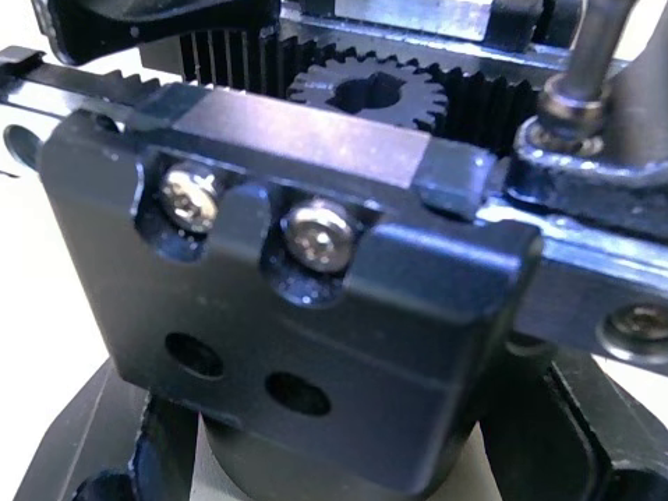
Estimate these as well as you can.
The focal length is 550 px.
> distance from camera to pixel 103,41?
5.9 cm
> Less than 3 cm from the camera: is that where pixel 140,275 is? Answer yes or no.
no
> i need the depth for pixel 207,64
7.2 cm
> Give me the direct distance from pixel 99,378 to pixel 95,52.
4.0 cm
> What is the true 3D distance from pixel 665,307 to pixel 103,41?
6.0 cm
> Depth of pixel 433,13 from the viewer?
6.7 cm
> please estimate depth for pixel 665,307
4.6 cm
> Please tell me the depth of pixel 95,52 as seen from the camera.
5.9 cm
